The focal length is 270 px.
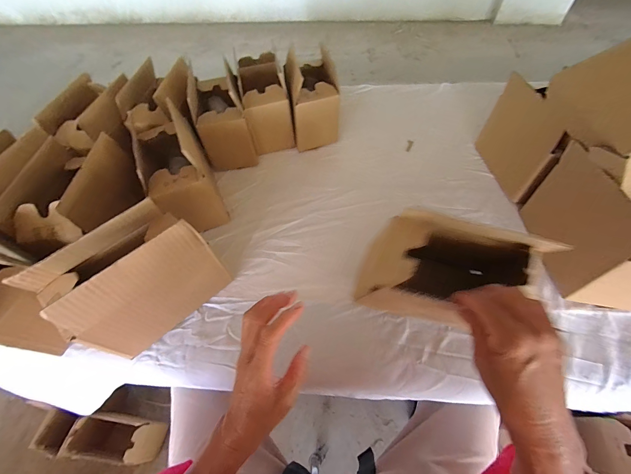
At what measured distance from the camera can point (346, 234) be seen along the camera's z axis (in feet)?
1.635

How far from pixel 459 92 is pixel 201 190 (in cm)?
75.1

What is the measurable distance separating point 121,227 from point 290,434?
2.749 ft

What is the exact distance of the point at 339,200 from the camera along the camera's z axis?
548 millimetres

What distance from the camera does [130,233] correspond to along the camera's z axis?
1.231ft

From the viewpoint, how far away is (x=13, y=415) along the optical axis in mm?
942

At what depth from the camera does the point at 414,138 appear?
649 millimetres

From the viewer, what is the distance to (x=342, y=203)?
54.3 cm

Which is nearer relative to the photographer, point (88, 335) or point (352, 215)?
point (88, 335)

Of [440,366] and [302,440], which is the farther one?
[302,440]

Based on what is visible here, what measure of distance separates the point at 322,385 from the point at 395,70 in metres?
2.629

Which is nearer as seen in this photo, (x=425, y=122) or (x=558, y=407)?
(x=558, y=407)

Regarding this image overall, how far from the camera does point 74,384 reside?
72.9cm

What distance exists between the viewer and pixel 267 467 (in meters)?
0.449

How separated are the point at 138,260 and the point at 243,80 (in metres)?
0.483

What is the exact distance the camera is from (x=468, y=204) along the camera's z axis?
1.739 ft

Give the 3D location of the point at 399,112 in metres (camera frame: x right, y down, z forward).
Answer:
(0.214, -0.316, 0.701)

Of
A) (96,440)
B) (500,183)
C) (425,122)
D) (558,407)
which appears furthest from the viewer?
(96,440)

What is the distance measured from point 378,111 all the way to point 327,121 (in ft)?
0.607

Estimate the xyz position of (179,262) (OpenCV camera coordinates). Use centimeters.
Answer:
(-16.9, 3.1, 34.2)

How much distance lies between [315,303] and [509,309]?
25.7cm

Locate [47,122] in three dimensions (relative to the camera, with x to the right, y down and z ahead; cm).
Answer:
(-47.1, -20.1, 48.3)

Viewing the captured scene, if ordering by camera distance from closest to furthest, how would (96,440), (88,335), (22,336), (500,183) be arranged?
(88,335), (22,336), (500,183), (96,440)
